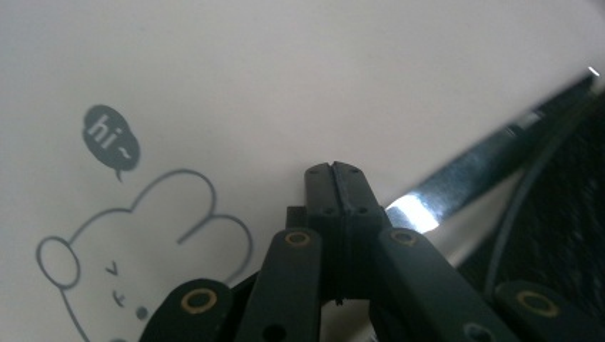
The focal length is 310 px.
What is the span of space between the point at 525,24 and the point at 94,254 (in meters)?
0.187

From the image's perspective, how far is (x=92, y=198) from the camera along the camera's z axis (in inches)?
4.78

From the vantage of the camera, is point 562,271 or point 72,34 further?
point 72,34

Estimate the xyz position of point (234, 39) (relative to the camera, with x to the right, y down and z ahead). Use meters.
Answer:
(-0.028, -0.054, 0.128)

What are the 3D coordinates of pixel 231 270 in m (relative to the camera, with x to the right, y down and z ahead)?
(-0.026, 0.036, 0.113)

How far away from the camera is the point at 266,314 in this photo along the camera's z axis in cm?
5.0

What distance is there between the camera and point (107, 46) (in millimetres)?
132

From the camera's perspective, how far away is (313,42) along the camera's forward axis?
0.125 meters

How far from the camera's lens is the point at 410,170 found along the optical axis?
115 millimetres

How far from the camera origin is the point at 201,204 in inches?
4.64

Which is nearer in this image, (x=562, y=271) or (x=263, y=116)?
(x=562, y=271)

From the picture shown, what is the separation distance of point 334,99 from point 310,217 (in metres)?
0.060

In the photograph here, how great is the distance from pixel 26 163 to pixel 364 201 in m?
0.138

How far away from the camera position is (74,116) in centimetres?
12.8

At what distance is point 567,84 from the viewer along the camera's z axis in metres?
0.113

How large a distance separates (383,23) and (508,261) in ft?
0.314
